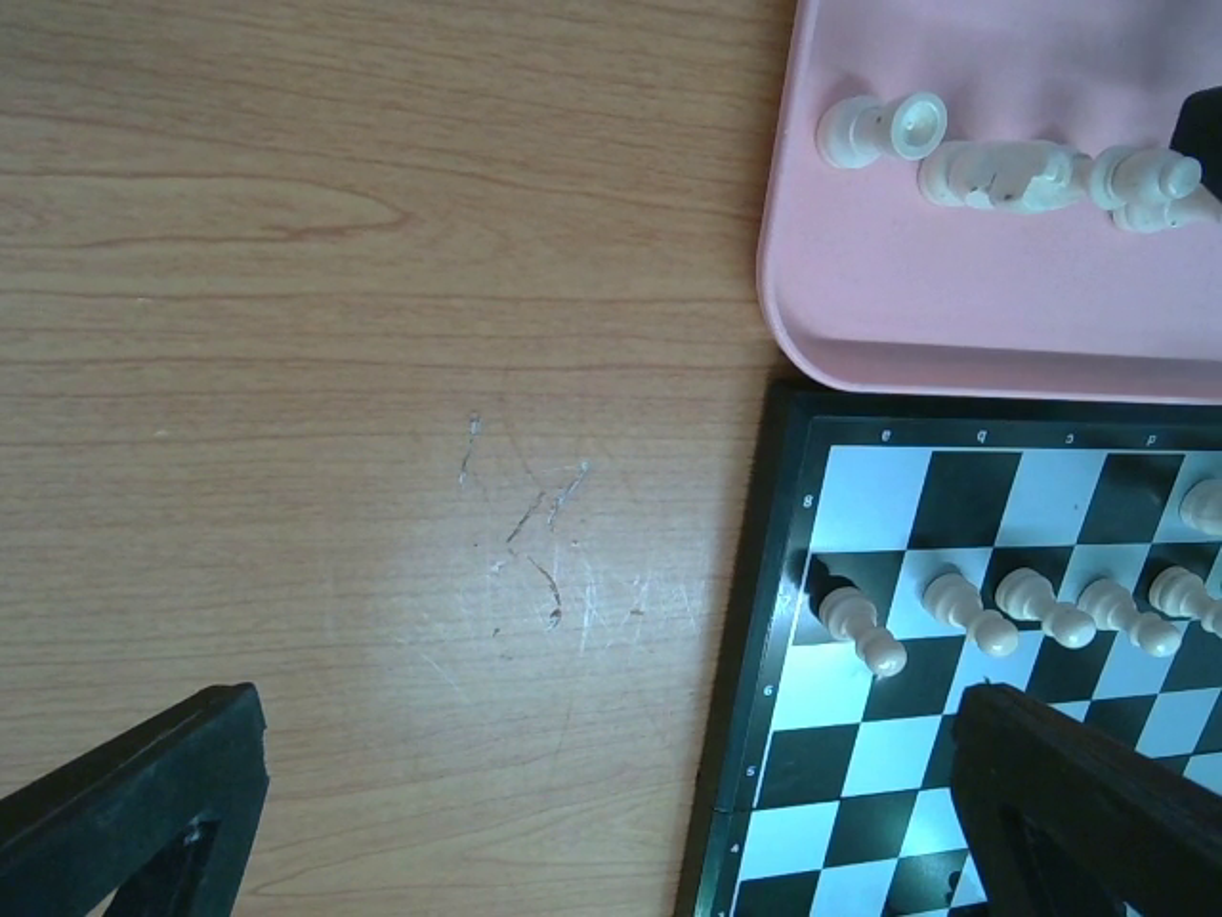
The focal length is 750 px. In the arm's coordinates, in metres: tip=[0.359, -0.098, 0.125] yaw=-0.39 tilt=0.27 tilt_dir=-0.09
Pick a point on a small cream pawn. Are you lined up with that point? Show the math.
Small cream pawn: pixel (951, 600)
Spot straight below the gripper: (499, 449)
Error right in the image: about 0.130 m
Error up in the image: about -0.051 m
Image right, in the arm's axes = (cos(yaw), sin(yaw)) = (cos(-0.39), sin(-0.39)) = (0.925, -0.380)
Image up, in the arm's axes = (-sin(yaw), cos(yaw)) = (0.380, 0.925)
Move = error right * image right + error up * image up = 0.130 * (0.925, -0.380) + (-0.051) * (0.380, 0.925) = (0.101, -0.097) m
Target = tip + move = (0.359, -0.098) + (0.101, -0.097) = (0.460, -0.195) m
Length of the move = sqrt(0.101^2 + (-0.097)^2) = 0.140 m
Lined up (within 0.02 m)? 0.140 >= 0.02, so no
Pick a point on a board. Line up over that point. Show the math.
Board: pixel (825, 812)
Spot straight below the gripper: (499, 449)
Error right in the image: about 0.103 m
Error up in the image: about -0.136 m
Image right, in the arm's axes = (cos(yaw), sin(yaw)) = (cos(-0.39), sin(-0.39)) = (0.925, -0.380)
Image up, in the arm's axes = (-sin(yaw), cos(yaw)) = (0.380, 0.925)
Move = error right * image right + error up * image up = 0.103 * (0.925, -0.380) + (-0.136) * (0.380, 0.925) = (0.044, -0.165) m
Target = tip + move = (0.359, -0.098) + (0.044, -0.165) = (0.403, -0.263) m
Length of the move = sqrt(0.044^2 + (-0.165)^2) = 0.171 m
Lined up to begin with (within 0.02 m)? 0.171 >= 0.02, so no
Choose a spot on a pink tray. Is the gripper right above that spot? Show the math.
Pink tray: pixel (892, 291)
Spot straight below the gripper: (499, 449)
Error right in the image: about 0.110 m
Error up in the image: about 0.039 m
Image right, in the arm's axes = (cos(yaw), sin(yaw)) = (cos(-0.39), sin(-0.39)) = (0.925, -0.380)
Image up, in the arm's axes = (-sin(yaw), cos(yaw)) = (0.380, 0.925)
Move = error right * image right + error up * image up = 0.110 * (0.925, -0.380) + 0.039 * (0.380, 0.925) = (0.117, -0.006) m
Target = tip + move = (0.359, -0.098) + (0.117, -0.006) = (0.476, -0.104) m
Length of the move = sqrt(0.117^2 + (-0.006)^2) = 0.117 m
Lined up (within 0.02 m)? 0.117 >= 0.02, so no
